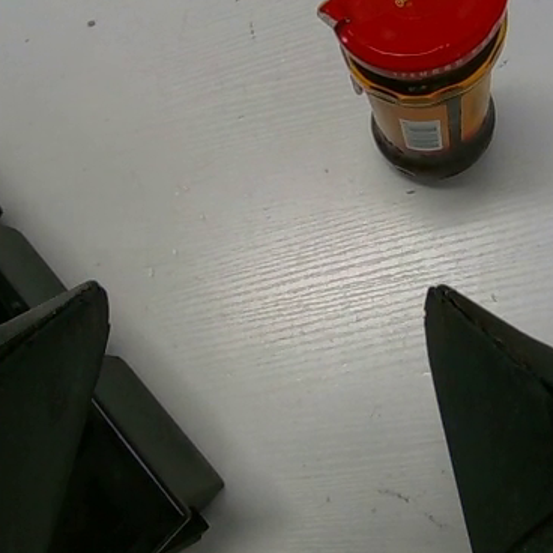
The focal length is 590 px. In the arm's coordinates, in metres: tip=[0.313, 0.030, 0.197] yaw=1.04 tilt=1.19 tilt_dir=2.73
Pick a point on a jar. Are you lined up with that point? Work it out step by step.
Jar: at (415, 9)
Going straight down, the gripper lands at: (375, 355)
Offset right in the picture ~ 0.039 m
Offset up in the picture ~ 0.111 m
Picture right, in the arm's axes = (cos(yaw), sin(yaw)) = (cos(1.04), sin(1.04)) = (0.506, 0.862)
Picture up, in the arm's axes = (-sin(yaw), cos(yaw)) = (-0.862, 0.506)
Move = offset right * picture right + offset up * picture up = 0.039 * (0.506, 0.862) + 0.111 * (-0.862, 0.506) = (-0.076, 0.090) m
New position = tip + move = (0.313, 0.030) + (-0.076, 0.090) = (0.237, 0.120) m
Distance to move = sqrt((-0.076)**2 + 0.090**2) = 0.118 m
Lined up (within 0.02 m)? 0.118 >= 0.02, so no
